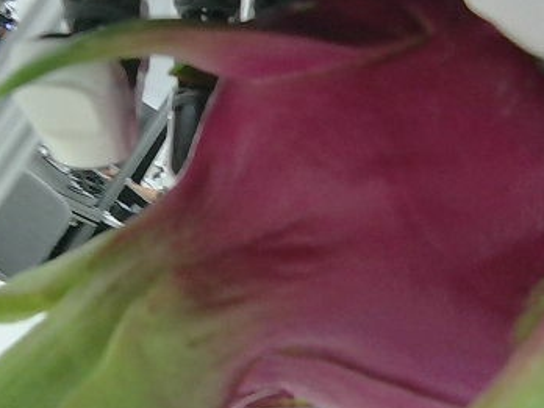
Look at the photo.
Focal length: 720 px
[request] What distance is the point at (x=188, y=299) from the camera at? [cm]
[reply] approx. 15.5 cm
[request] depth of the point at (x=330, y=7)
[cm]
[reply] approx. 17.4 cm
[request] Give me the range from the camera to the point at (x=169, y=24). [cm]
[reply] approx. 17.3 cm
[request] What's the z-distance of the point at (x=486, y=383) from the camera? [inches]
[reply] approx. 7.1 in
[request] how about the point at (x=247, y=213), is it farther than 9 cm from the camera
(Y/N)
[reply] Y
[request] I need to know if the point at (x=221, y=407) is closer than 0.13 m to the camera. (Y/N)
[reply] N
